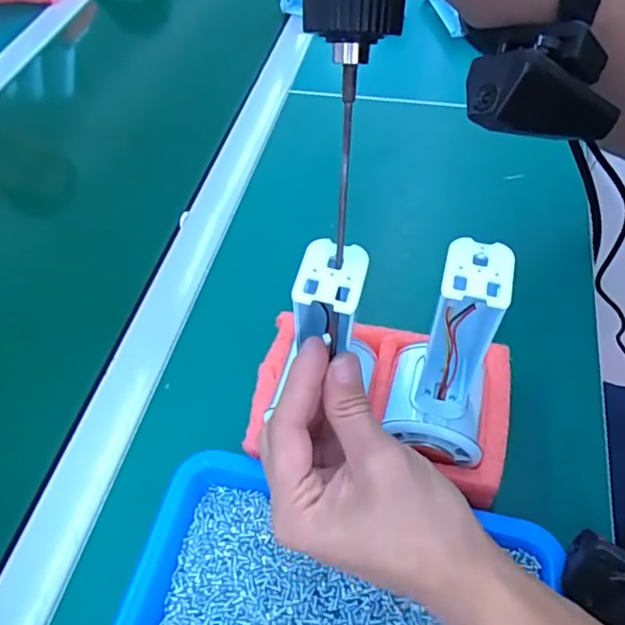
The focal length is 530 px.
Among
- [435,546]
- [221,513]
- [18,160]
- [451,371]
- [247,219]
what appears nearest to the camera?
[435,546]

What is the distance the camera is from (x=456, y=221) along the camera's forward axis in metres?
0.487

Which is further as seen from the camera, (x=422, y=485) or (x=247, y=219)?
(x=247, y=219)

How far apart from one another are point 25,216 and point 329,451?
43.96 inches

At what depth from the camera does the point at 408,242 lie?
19.87 inches

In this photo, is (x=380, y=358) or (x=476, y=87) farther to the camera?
(x=380, y=358)

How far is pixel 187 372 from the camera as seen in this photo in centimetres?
39.4

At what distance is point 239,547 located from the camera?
0.299m

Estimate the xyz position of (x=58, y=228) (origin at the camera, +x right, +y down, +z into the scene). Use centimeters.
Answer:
(-57.5, -19.0, 120.4)

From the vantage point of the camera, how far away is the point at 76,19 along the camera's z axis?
0.816 metres

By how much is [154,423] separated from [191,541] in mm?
93

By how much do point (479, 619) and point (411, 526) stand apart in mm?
40

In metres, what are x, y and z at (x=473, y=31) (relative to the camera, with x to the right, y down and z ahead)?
(0.072, -0.126, 0.239)

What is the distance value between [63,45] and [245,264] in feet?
2.153

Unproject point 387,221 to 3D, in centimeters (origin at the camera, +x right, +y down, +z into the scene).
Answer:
(7.1, -8.6, 50.5)

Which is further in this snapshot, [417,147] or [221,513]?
[417,147]

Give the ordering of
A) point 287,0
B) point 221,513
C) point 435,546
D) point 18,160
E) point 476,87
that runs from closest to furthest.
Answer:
point 435,546 → point 476,87 → point 221,513 → point 287,0 → point 18,160

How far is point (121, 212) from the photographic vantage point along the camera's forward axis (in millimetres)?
1375

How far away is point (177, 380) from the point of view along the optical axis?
387 millimetres

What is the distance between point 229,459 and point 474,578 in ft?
0.522

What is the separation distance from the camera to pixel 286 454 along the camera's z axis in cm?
21.3

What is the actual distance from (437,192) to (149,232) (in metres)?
1.053

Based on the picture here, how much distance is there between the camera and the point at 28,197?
1159 millimetres
